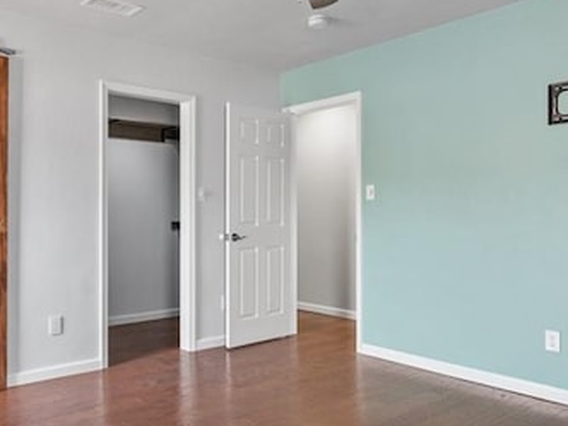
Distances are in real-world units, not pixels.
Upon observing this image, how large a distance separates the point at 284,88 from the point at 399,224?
1788 millimetres

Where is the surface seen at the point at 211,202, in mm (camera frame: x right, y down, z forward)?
(-643, -89, 4718)

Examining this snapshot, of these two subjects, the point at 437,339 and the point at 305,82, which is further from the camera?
the point at 305,82

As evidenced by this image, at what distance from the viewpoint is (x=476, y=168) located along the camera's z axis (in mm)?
4047

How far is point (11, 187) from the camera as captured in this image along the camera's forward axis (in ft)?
11.3

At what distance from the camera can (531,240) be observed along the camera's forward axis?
3792 millimetres

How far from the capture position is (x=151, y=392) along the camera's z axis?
3.50m

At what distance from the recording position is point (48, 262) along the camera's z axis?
144 inches

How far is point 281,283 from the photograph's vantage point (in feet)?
16.9

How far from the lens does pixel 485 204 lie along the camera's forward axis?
13.1ft

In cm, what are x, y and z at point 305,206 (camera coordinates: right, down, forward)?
(23, -8, 676)

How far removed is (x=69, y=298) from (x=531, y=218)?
124 inches

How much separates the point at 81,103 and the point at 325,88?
2.18 meters

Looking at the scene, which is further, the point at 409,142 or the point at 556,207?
the point at 409,142

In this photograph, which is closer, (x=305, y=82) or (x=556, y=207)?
(x=556, y=207)

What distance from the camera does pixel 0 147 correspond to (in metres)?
3.35

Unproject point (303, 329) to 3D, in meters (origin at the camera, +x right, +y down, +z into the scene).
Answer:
(0.17, 1.16, 5.58)

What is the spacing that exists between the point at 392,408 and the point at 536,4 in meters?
2.69

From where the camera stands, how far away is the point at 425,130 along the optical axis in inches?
170

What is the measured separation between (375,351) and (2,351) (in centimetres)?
284

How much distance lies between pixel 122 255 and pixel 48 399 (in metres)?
2.56
